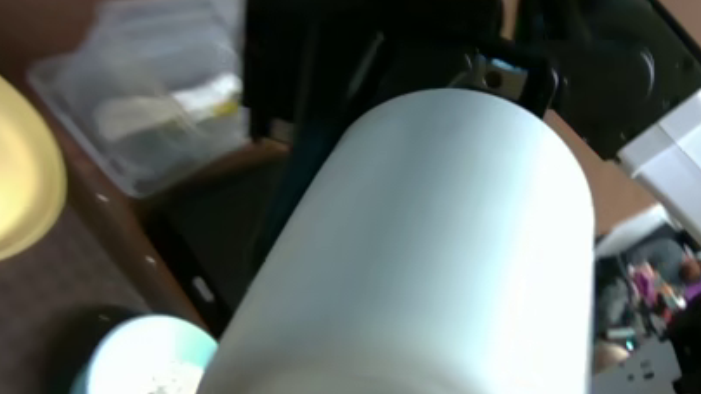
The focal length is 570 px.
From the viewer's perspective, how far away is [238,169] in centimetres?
66.9

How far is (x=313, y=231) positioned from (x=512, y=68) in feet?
0.34

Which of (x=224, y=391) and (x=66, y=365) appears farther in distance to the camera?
(x=66, y=365)

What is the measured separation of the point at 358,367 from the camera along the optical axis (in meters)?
0.07

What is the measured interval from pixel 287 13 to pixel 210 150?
1.601 feet

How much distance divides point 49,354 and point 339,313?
40.6 centimetres

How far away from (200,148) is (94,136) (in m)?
0.11

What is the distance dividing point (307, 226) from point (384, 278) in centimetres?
2.4

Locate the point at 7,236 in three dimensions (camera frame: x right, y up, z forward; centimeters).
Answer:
(-23.7, -3.0, 43.2)

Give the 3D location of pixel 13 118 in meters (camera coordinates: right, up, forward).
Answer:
(-0.254, 0.058, 0.477)

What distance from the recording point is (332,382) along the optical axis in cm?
7.2

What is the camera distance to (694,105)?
22.7cm

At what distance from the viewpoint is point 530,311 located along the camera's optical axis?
0.268ft

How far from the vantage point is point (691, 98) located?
0.23 meters

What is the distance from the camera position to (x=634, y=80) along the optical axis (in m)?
0.22

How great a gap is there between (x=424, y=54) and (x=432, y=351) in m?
0.11

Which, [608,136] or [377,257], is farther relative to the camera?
[608,136]

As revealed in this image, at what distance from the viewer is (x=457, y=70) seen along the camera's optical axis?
16.0cm

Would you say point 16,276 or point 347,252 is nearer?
point 347,252

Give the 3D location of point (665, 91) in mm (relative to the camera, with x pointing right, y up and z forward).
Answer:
(133, 45, 225)

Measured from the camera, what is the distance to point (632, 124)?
228mm

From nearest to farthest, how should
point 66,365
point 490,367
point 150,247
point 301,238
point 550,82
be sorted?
point 490,367, point 301,238, point 550,82, point 66,365, point 150,247

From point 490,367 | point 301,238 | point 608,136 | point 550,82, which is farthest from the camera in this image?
point 608,136
